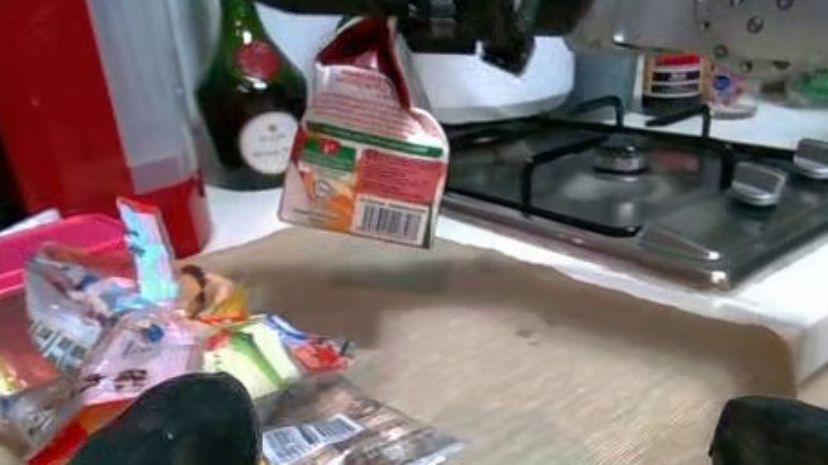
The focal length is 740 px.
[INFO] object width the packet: 2.2 inches.
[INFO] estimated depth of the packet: 11.3 inches.
